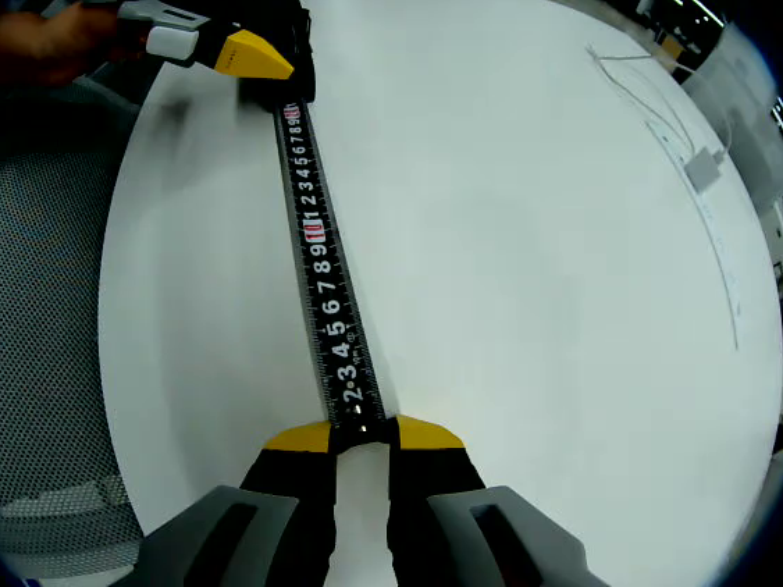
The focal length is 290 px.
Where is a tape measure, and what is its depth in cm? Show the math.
Pixel: (341, 356)
Endpoints: (300, 280), (347, 268)
Span in the image = √((347 − 300)² + (280 − 268)²) = 49 px
True span ≈ 2.1 cm
Depth = focal length × true span / span in the image = 290 × 2.1 / 49 = 12.4 cm
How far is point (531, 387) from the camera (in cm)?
12.3
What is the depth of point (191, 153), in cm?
17.9
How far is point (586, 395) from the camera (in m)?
0.119
